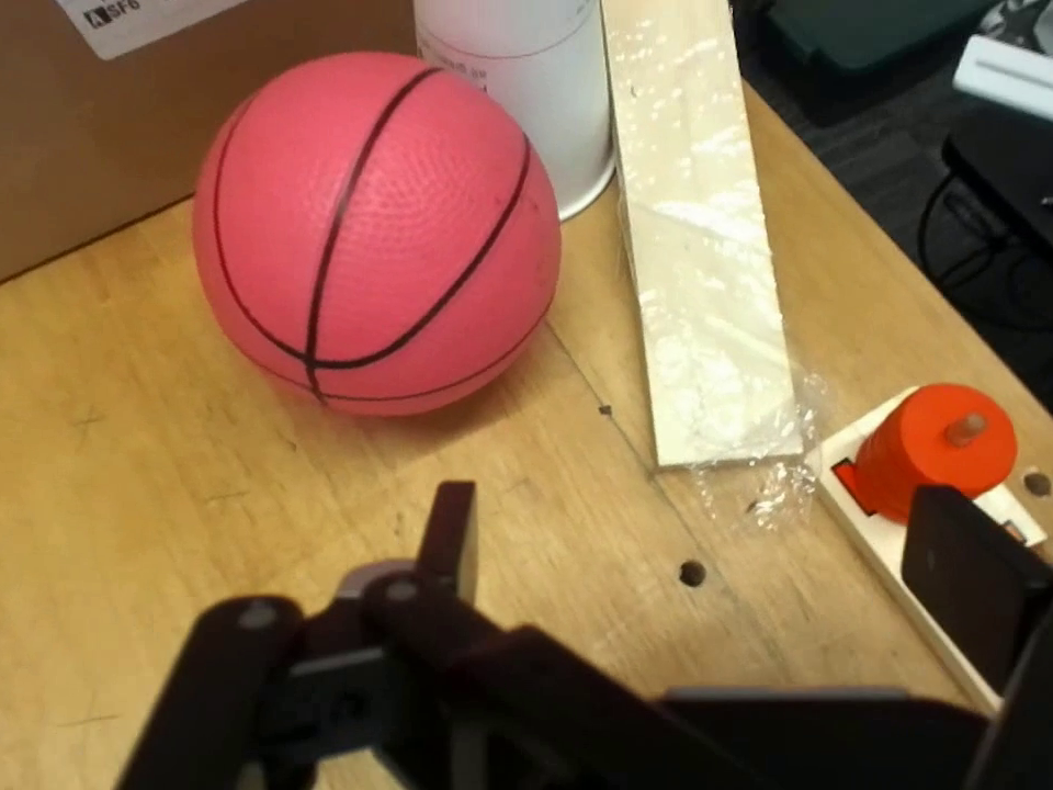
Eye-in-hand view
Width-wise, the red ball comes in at 11.1 centimetres.
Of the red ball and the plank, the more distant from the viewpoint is the plank.
